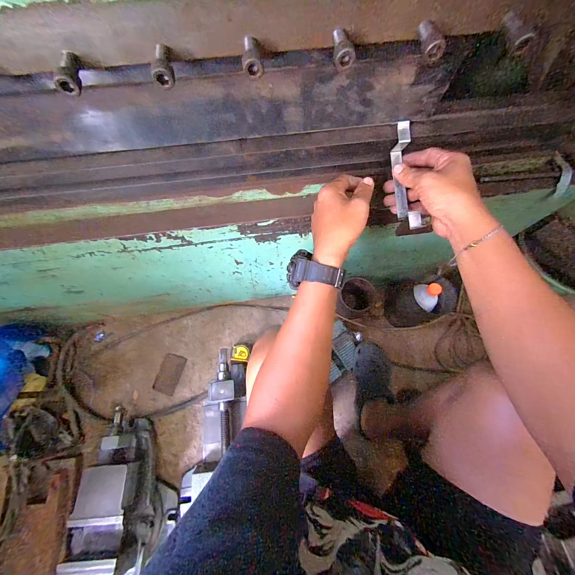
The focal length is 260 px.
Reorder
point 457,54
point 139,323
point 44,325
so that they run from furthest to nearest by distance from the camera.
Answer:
point 139,323
point 44,325
point 457,54

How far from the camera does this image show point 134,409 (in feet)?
2.707

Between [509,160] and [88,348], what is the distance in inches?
47.45

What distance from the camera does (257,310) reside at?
894 mm

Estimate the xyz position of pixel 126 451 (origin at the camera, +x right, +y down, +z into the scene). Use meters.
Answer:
(-0.422, 0.429, 0.677)

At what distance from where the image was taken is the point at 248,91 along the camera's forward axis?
0.292 meters

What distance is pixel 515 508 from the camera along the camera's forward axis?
335 millimetres

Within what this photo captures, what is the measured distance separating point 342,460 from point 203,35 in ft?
1.847

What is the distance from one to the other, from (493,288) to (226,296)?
0.660 meters

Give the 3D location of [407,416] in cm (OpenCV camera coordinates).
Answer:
(31.9, 34.2, 68.6)

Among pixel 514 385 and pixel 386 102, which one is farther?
pixel 386 102

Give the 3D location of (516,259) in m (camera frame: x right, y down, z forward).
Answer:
(0.244, -0.029, 0.275)

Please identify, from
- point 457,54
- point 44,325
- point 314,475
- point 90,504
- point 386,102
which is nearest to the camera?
point 457,54

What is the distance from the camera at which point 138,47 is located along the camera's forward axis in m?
0.233

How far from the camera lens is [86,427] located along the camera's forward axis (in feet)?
2.640

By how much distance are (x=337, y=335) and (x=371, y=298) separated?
17.5cm

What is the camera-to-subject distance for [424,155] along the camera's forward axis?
371 millimetres

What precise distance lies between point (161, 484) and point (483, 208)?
971mm

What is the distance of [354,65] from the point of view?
0.918ft

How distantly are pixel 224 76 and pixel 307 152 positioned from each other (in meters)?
0.144

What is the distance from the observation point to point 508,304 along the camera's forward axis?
273 millimetres

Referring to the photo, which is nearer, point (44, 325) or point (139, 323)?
point (44, 325)

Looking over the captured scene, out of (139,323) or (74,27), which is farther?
(139,323)
